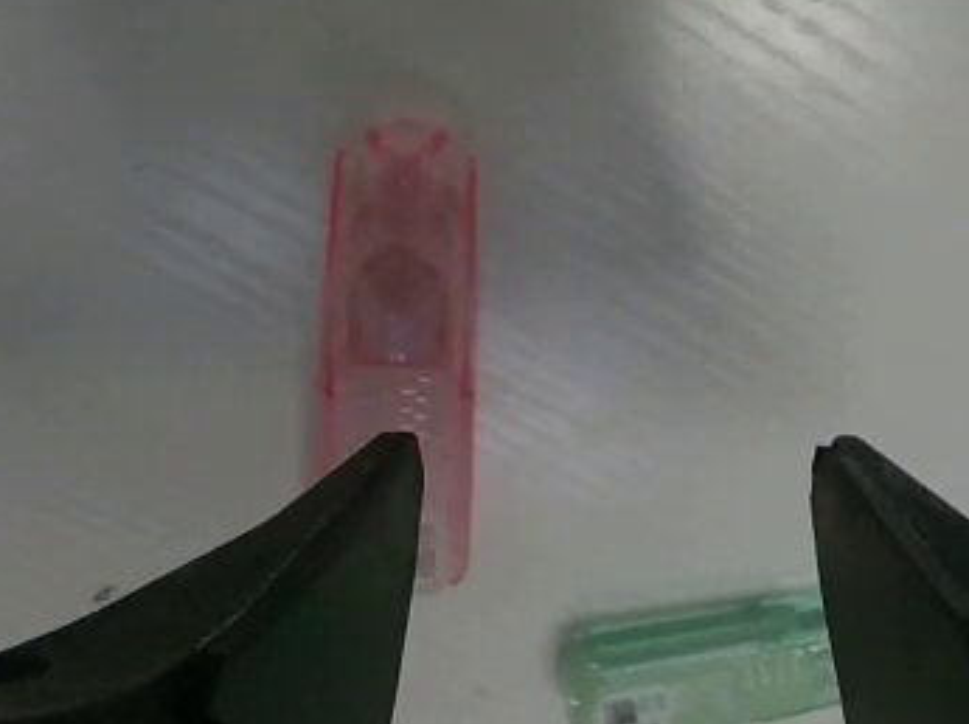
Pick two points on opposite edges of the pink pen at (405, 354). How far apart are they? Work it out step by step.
Physical size ≈ 2.5 cm
Opposite edges: (322, 352), (473, 356)
Apparent size = √((473 - 322)² + (356 - 352)²) = 151 px
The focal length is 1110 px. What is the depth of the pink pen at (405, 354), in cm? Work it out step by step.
Distance from the camera = focal length · physical size / apparent size = 1110 · 2.5 / 151 = 18.4 cm
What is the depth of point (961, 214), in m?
0.185
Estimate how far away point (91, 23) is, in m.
0.150
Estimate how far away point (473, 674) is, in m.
0.221
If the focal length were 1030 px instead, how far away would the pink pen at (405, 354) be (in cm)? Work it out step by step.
Distance from the camera = focal length · physical size / apparent size = 1030 · 2.5 / 151 = 17.1 cm
